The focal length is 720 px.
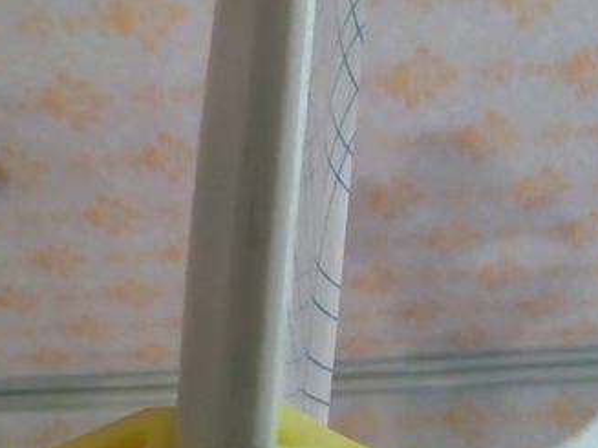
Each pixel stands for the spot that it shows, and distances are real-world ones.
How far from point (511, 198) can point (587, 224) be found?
9.5 centimetres

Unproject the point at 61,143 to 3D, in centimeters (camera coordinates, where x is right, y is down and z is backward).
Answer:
(-18.0, -6.1, -52.5)

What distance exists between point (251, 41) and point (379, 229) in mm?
608

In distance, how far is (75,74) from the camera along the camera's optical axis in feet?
1.54

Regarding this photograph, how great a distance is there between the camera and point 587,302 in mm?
824

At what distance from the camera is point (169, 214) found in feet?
2.03

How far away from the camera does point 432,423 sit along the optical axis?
896mm

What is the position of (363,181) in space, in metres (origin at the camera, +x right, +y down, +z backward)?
(0.051, -0.035, -0.602)

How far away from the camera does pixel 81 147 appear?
0.53 metres

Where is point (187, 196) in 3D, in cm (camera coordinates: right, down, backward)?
(-9.4, -2.3, -59.8)

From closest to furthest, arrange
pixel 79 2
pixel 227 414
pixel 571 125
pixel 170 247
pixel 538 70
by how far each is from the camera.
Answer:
pixel 227 414 → pixel 79 2 → pixel 538 70 → pixel 571 125 → pixel 170 247

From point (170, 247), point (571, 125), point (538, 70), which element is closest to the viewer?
point (538, 70)

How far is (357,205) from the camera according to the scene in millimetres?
629

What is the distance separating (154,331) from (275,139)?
764 millimetres

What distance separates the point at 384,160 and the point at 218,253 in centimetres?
52.4

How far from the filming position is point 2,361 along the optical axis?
83.0cm

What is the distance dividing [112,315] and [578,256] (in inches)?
18.67

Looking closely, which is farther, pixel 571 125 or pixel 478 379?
pixel 478 379

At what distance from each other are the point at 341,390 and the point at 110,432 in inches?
32.89

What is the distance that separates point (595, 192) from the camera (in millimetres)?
651

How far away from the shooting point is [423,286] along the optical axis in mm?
761

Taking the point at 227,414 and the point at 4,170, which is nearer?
the point at 227,414

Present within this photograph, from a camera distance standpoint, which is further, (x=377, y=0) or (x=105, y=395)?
(x=105, y=395)
